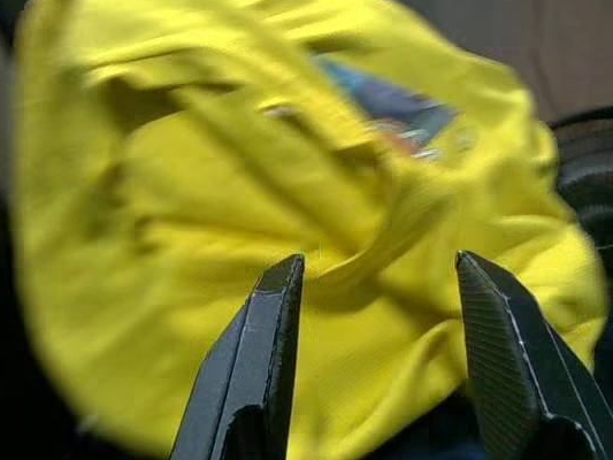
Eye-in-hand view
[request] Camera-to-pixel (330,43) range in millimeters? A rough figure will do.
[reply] approx. 252 millimetres
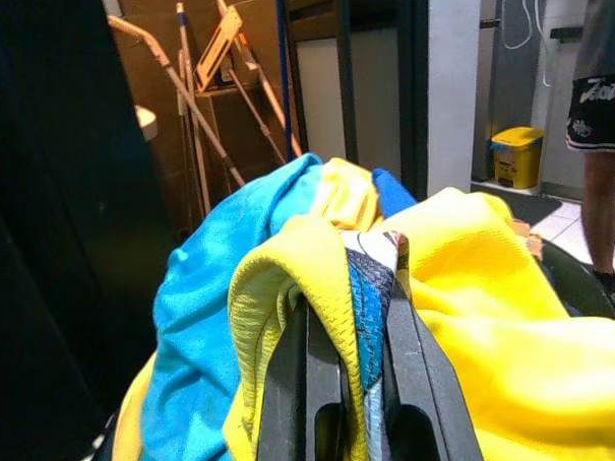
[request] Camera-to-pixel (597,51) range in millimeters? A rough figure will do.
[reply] approx. 890 millimetres
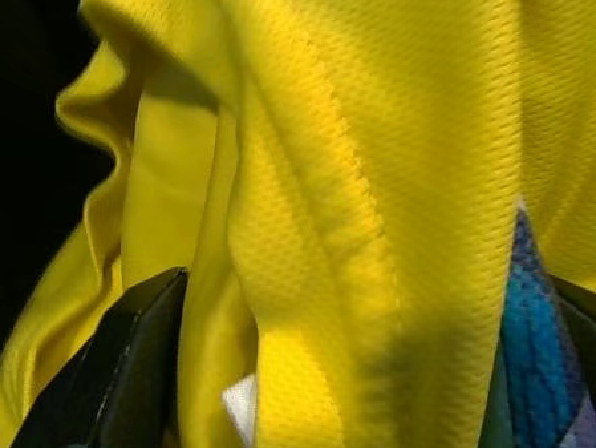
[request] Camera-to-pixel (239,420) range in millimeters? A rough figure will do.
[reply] approx. 77 millimetres
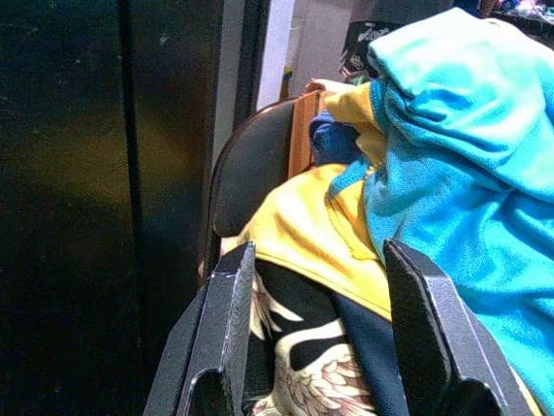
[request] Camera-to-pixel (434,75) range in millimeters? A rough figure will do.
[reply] approx. 215 millimetres
